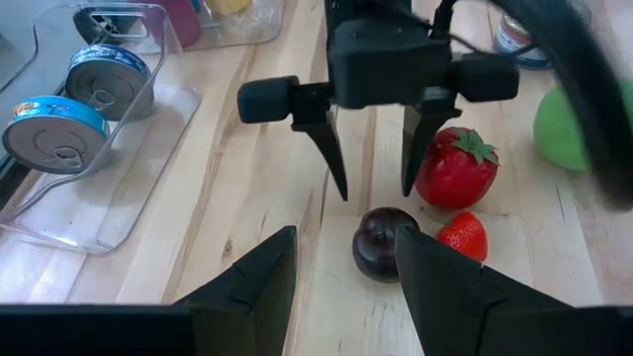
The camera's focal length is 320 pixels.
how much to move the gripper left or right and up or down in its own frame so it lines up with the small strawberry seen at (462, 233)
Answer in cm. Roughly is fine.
10 cm to the right and 7 cm down
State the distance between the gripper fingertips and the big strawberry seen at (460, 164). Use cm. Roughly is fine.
17 cm
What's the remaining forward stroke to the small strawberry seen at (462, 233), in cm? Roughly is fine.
12 cm
